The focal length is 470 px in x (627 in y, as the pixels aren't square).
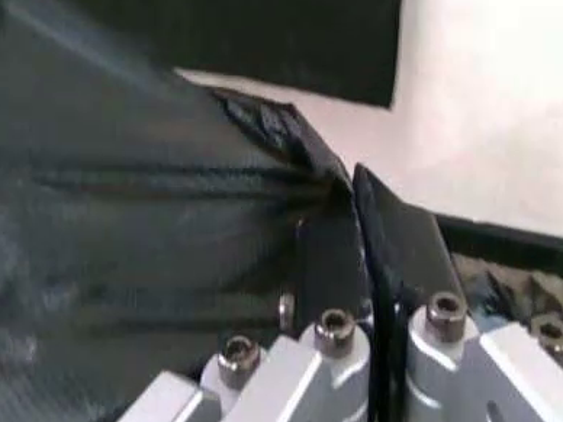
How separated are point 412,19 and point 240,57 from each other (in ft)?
0.488

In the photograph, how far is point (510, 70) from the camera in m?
0.379

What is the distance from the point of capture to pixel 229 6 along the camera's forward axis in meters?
0.383

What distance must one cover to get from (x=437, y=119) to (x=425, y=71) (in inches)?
1.79

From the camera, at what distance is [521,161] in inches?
17.25

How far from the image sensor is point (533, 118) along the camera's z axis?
0.403m

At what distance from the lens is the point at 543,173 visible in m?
0.439

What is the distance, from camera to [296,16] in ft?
1.210

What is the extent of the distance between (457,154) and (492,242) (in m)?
0.118

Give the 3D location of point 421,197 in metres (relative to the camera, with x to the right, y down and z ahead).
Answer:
(0.156, -0.011, 0.517)

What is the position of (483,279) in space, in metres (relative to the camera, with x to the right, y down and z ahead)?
(0.233, 0.059, 0.533)

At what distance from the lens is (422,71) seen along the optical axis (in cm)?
40.9

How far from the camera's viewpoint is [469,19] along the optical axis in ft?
1.187
